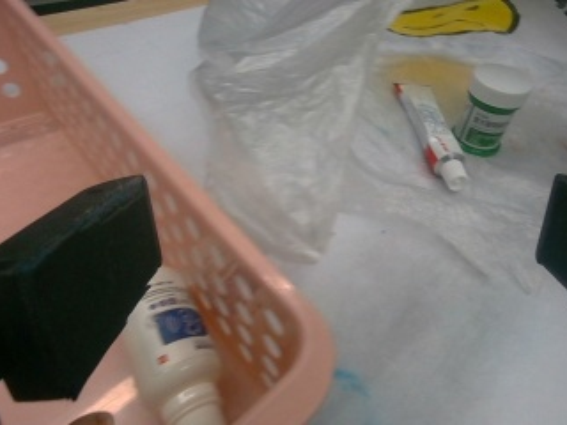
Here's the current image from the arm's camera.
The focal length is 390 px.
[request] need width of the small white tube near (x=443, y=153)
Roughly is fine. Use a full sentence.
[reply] From the image, the width of the small white tube near (x=443, y=153) is estimated at 21 mm.
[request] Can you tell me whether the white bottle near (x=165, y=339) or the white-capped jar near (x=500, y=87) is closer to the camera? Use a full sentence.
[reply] Looking at the white bottle near (x=165, y=339) and the white-capped jar near (x=500, y=87), what sits nearer the lens is the white bottle.
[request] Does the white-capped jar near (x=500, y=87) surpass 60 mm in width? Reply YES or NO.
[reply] NO
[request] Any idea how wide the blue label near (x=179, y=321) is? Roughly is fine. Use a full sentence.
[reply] The blue label near (x=179, y=321) is roughly 15 mm across.
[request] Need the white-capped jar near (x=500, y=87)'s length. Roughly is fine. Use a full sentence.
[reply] Taking its longest dimension, the white-capped jar near (x=500, y=87) measures about 64 mm.
